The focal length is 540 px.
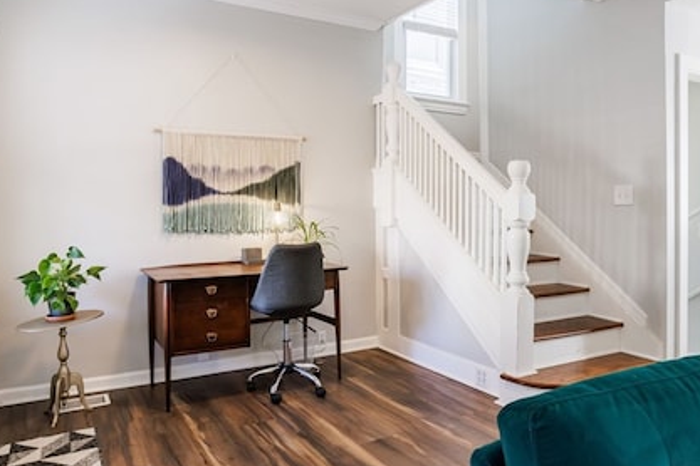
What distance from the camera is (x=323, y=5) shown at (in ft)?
12.8

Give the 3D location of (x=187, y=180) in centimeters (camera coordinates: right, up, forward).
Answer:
(-109, 36, 360)

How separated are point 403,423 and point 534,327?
3.56 ft

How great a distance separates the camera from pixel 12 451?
8.46 feet

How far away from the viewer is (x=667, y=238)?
3.35m

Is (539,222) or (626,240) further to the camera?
(539,222)

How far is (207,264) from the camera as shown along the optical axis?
3696mm

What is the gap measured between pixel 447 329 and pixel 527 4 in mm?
2692

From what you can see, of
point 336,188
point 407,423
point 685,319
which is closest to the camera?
point 407,423

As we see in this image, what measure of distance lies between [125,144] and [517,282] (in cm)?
256

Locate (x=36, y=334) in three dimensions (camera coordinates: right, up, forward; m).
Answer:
(-1.86, -0.60, 3.23)

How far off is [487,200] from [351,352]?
67.1 inches

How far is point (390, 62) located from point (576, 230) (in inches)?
76.4

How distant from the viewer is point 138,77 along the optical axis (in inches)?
136

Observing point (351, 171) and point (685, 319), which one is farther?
point (351, 171)

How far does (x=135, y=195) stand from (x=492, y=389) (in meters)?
2.55

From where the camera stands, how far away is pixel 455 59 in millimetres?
4994

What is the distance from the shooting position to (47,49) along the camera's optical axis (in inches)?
126

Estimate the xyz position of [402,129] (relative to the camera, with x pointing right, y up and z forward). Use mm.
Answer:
(395, 786, 4051)

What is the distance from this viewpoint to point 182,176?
3579mm

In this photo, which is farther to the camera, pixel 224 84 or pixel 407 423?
pixel 224 84

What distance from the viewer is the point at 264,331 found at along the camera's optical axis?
3.92 metres

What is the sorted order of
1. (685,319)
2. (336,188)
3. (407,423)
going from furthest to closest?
(336,188) > (685,319) > (407,423)
